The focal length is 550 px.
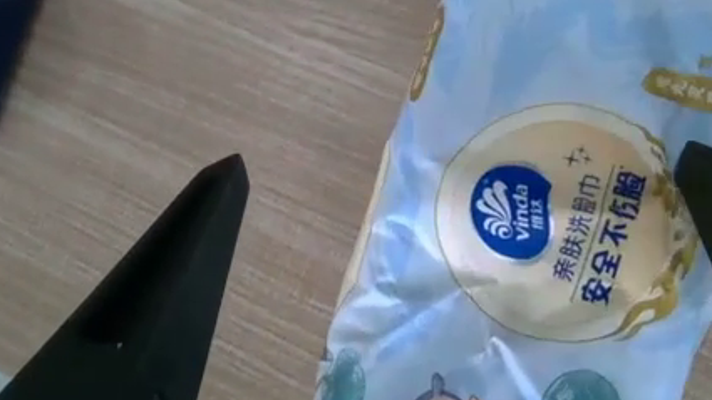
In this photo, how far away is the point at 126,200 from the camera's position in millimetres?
285

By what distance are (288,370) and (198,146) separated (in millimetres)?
116

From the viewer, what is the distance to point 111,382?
0.241 ft

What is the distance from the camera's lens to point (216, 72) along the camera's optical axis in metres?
0.278

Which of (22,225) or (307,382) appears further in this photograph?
(22,225)

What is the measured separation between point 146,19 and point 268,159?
0.336ft

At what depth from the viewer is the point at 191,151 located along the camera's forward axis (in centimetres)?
27.7

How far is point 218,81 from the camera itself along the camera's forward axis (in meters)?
0.277

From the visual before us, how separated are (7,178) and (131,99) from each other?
80 mm

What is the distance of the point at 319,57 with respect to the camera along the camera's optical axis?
0.859ft

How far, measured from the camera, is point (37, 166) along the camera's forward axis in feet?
0.987

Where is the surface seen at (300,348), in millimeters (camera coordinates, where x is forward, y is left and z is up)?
(249, 24, -67)

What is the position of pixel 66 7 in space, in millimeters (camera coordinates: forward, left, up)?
(306, 152, 102)

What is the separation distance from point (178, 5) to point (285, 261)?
0.143 metres

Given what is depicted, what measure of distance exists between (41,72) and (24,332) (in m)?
0.134

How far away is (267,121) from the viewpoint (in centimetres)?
26.7

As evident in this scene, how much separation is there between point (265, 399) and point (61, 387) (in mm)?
190

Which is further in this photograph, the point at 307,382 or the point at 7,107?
the point at 7,107

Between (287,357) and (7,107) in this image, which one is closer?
(287,357)

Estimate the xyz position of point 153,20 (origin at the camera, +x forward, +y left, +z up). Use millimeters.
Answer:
(291, 102, 91)

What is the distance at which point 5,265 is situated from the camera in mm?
300
